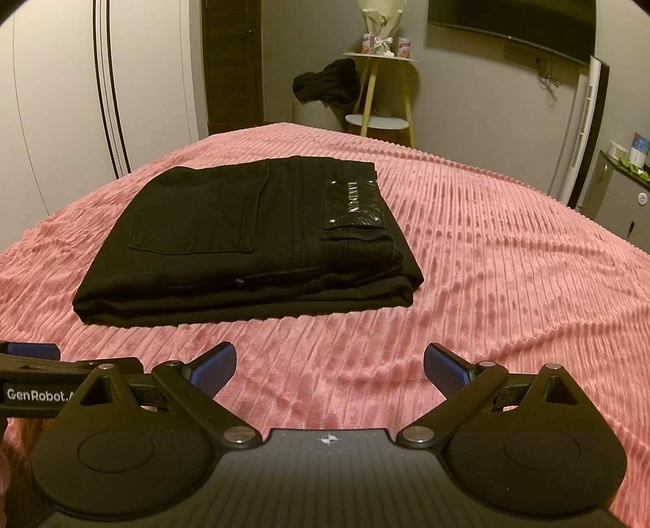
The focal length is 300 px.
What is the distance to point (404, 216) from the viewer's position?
36.6 centimetres

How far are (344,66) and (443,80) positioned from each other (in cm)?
63.0

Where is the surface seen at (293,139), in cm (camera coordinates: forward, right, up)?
(57.9, -7.2, 27.5)

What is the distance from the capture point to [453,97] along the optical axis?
4.981ft

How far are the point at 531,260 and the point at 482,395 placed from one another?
33.2 centimetres

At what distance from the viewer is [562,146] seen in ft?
4.126

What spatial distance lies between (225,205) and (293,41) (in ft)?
7.894

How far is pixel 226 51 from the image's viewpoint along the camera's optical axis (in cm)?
220.4

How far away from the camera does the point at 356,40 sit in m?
1.632

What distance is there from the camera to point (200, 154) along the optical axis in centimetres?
54.1

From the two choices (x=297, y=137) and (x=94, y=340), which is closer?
(x=94, y=340)

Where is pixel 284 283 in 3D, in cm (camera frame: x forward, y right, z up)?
(23.5, -3.4, -0.7)

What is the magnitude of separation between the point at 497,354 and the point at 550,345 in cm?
6.8

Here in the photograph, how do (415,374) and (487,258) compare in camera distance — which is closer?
(415,374)

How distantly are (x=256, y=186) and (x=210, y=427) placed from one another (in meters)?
0.281

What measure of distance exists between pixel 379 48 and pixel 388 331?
5.458 ft

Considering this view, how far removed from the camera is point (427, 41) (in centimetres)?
138.9

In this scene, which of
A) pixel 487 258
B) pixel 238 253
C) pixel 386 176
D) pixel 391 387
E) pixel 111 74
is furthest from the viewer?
pixel 111 74

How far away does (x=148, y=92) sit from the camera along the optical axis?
1.023 m

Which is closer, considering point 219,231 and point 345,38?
point 219,231

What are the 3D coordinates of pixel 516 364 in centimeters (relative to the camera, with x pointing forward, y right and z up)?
(21.6, 15.9, -7.7)

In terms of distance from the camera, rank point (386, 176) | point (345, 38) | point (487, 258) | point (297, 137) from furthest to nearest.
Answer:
point (345, 38), point (297, 137), point (386, 176), point (487, 258)

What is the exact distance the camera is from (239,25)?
6.490 ft
